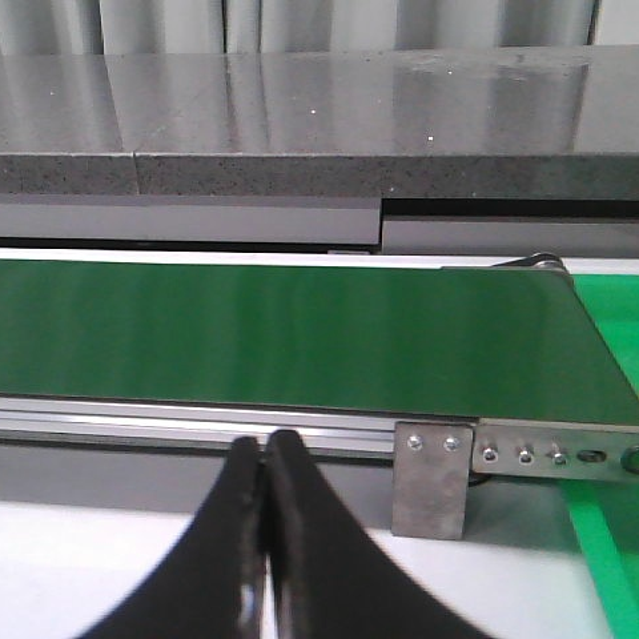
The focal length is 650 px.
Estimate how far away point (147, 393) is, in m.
0.319
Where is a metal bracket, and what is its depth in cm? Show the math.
Pixel: (430, 451)
Edge pixels: (394, 478), (467, 481)
Apparent span = √((467 − 394)² + (481 − 478)²) = 73 px
Physical span ≈ 3.3 cm
Distance from the camera = focal length × physical span / apparent span = 650 × 3.3 / 73 = 29.4 cm
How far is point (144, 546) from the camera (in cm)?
32.8
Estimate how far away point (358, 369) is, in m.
0.328
